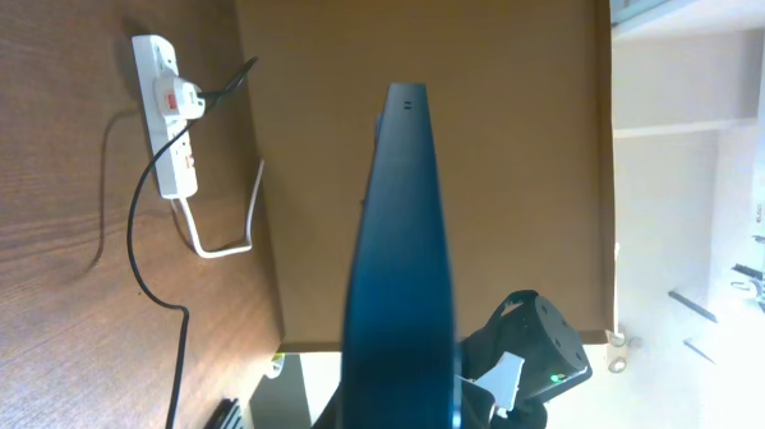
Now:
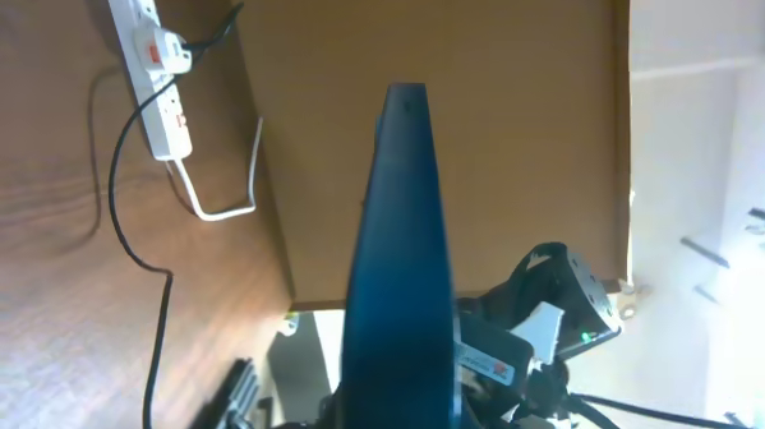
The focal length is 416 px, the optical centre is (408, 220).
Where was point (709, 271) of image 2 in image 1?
[697, 325]
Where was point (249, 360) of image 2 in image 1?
[235, 401]
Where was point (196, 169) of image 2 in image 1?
[198, 208]
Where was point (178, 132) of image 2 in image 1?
[185, 172]
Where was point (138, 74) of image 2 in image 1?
[154, 119]
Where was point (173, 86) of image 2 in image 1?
[185, 130]
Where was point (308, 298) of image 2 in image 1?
[297, 338]
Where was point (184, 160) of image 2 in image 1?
[189, 199]
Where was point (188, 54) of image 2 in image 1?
[202, 101]
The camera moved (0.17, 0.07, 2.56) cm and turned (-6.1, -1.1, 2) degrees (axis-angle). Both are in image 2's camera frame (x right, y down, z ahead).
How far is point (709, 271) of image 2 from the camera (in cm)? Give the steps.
Match in image 1: (697, 325)
Lens distortion: small
Without the rotation = (697, 325) rotated by (6.1, 1.1, -2) degrees = (706, 270)
Disparity in x = 706 - 709 = -3 px, too small to triangulate
Depth by eye: about 249.9 cm
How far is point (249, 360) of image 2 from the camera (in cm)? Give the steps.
Match in image 1: (235, 401)
Lens distortion: small
Without the rotation = (235, 401) rotated by (6.1, 1.1, -2) degrees = (256, 355)
Disparity in x = 256 - 249 = 7 px, too small to triangulate
Depth by eye: about 68.8 cm
